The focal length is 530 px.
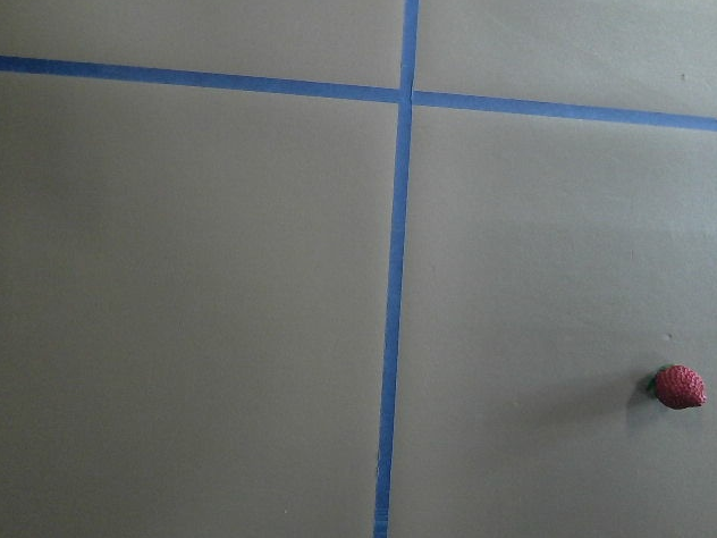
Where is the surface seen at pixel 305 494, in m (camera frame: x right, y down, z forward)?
(-0.037, 0.156, 0.365)

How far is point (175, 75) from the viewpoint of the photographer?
0.354 meters

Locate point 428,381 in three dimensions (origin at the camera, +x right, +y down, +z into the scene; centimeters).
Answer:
(4.9, 8.0, 37.2)

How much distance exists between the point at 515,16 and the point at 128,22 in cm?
26.6

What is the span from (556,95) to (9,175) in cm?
37.7

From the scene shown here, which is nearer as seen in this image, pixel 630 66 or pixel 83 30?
pixel 83 30

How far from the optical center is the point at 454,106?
0.372 metres

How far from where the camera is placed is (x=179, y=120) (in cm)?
35.5

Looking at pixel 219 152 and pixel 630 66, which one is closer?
pixel 219 152

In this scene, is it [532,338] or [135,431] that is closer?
[135,431]

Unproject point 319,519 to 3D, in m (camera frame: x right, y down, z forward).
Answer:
(-0.027, 0.174, 0.366)

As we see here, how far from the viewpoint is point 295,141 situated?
1.188ft

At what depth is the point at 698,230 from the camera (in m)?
0.389

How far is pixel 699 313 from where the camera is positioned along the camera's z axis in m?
0.390

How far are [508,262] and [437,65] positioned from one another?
0.148 metres

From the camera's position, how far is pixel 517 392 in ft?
1.241

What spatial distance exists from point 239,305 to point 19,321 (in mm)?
143

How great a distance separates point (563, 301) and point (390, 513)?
19.5 cm

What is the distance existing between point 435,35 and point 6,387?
0.375 meters

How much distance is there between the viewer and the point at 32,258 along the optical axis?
1.138ft

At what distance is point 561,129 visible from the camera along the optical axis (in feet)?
1.244
